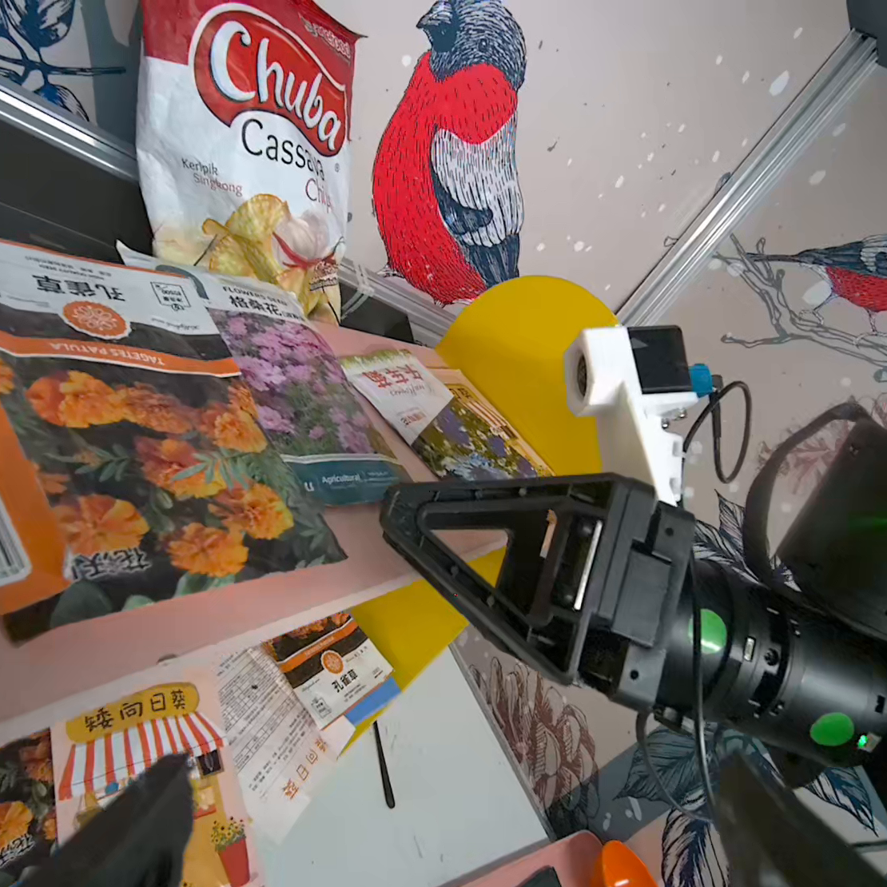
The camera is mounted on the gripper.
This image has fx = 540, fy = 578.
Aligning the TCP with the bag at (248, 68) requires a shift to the left.
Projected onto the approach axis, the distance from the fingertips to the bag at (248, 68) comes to 31.7 cm.
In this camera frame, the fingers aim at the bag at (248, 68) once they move up.
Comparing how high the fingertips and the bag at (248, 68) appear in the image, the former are lower.
